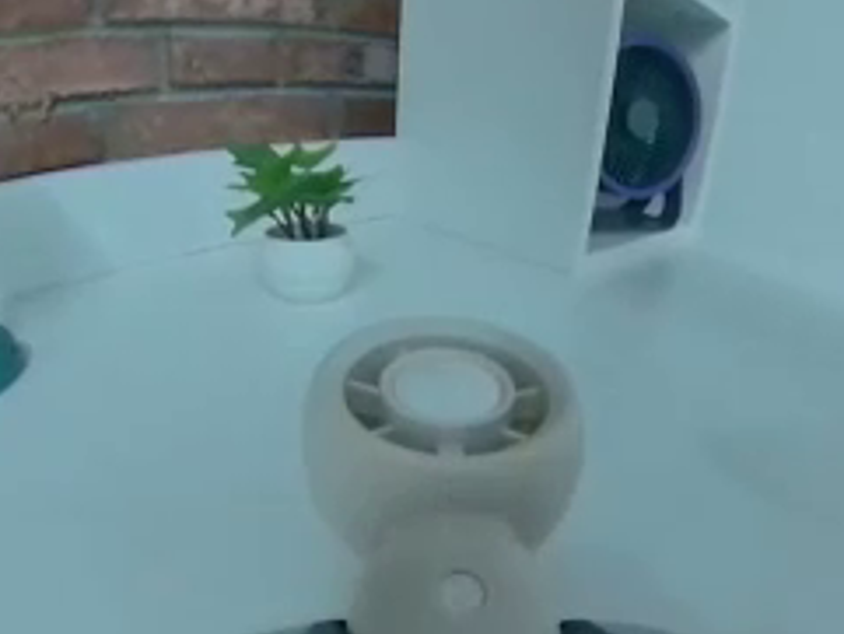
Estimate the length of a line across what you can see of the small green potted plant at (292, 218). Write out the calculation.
Actual span ≈ 9.9 cm
Opposite edges: (292, 145), (292, 299)
Span in pixels = 299 - 145 = 154 px
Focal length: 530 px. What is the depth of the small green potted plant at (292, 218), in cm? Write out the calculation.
Depth = focal length * actual span / span in pixels = 530 * 9.9 / 154 = 34.1 cm
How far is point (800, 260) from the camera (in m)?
0.55
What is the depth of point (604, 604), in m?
0.16
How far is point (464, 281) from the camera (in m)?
0.39
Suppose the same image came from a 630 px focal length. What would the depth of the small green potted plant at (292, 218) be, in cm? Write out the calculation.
Depth = focal length * actual span / span in pixels = 630 * 9.9 / 154 = 40.5 cm
